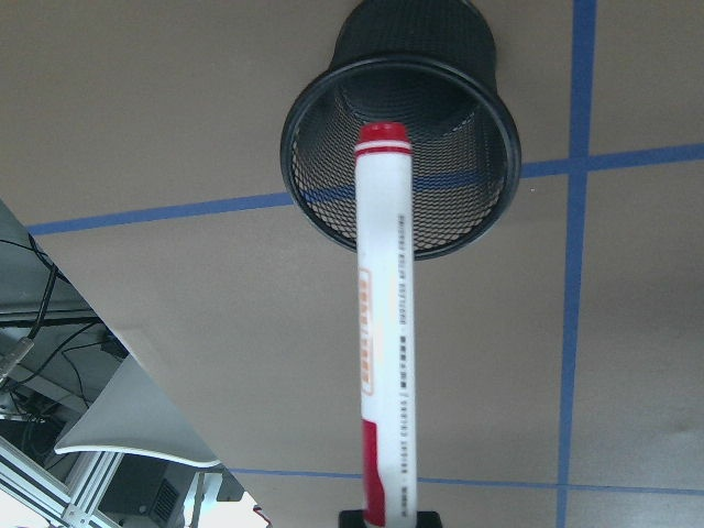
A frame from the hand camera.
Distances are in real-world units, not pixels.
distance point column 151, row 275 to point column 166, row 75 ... 0.183 m
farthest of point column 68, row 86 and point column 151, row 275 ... point column 151, row 275
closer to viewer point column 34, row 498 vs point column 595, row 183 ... point column 595, row 183
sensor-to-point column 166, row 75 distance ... 0.299 m
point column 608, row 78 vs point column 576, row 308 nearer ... point column 608, row 78
